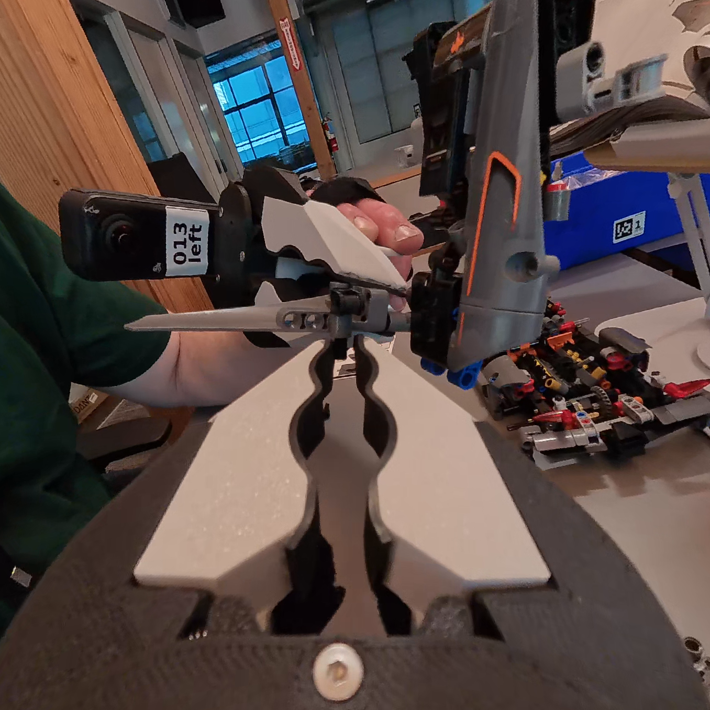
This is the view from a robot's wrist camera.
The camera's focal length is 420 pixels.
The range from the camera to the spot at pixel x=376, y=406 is 10.1 centimetres.
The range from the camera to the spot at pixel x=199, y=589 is 5.9 centimetres.
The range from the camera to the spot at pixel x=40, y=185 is 69.1 centimetres.
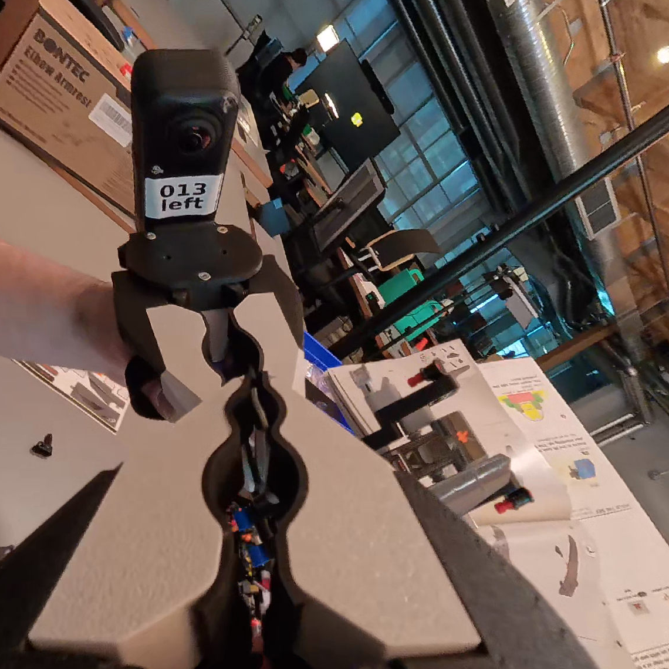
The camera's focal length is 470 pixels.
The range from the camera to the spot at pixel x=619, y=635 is 46.1 centimetres.
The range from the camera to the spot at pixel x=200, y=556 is 6.8 centimetres.
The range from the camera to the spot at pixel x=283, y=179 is 455.3 centimetres.
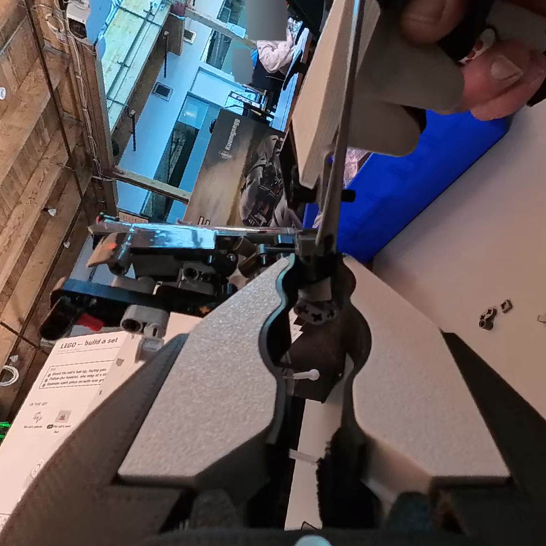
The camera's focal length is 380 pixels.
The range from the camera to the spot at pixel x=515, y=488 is 5.5 centimetres.
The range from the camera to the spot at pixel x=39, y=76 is 510.7 centimetres.
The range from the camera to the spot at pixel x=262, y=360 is 8.6 centimetres.
